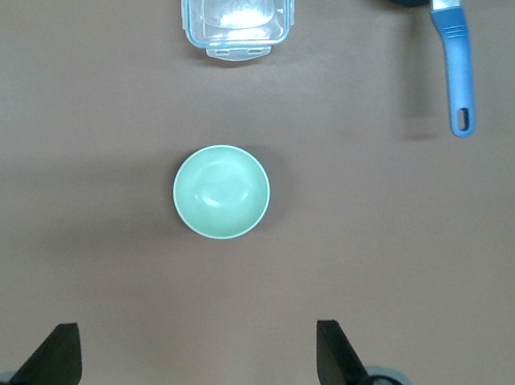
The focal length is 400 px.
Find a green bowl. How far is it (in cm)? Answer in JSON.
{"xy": [221, 191], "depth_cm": 60.0}
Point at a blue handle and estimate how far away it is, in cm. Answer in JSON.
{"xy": [449, 20], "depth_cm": 48.5}
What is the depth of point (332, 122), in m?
0.58
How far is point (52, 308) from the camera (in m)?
0.65
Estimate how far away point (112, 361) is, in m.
0.66
